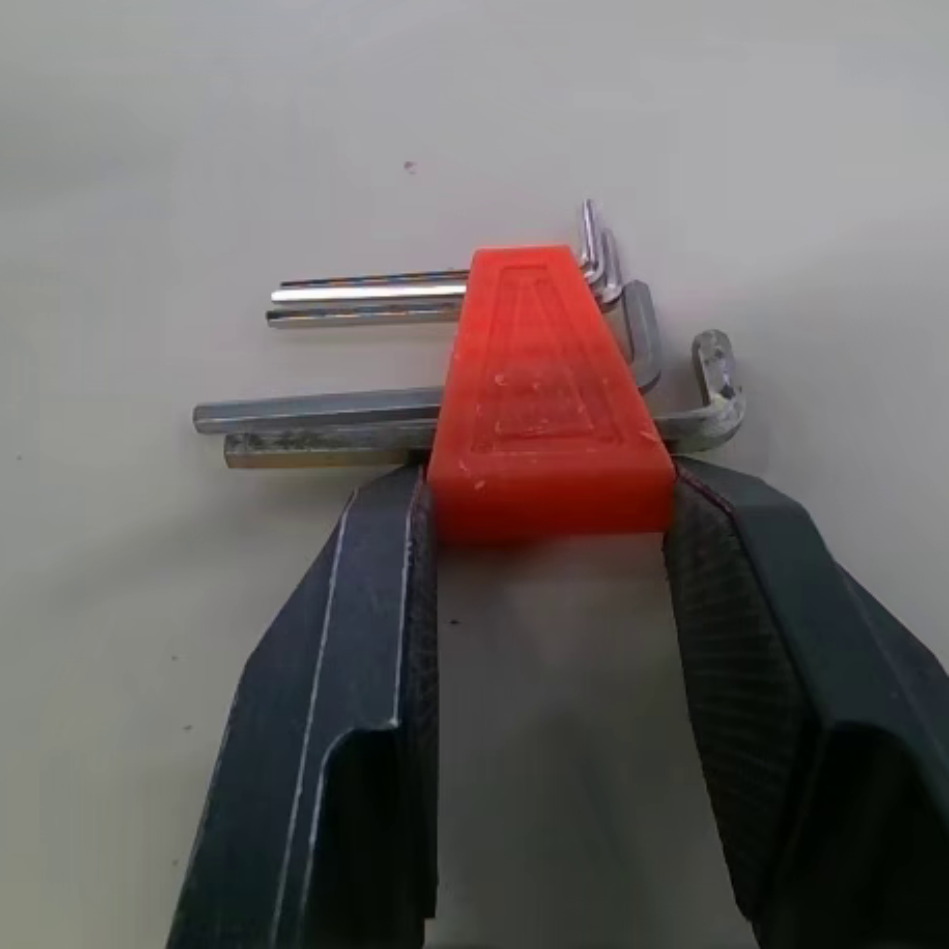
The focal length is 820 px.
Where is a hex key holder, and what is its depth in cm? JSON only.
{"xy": [552, 400], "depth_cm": 9.8}
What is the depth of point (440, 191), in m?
0.152
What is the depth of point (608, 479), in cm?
9.0
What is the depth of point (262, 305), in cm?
13.7
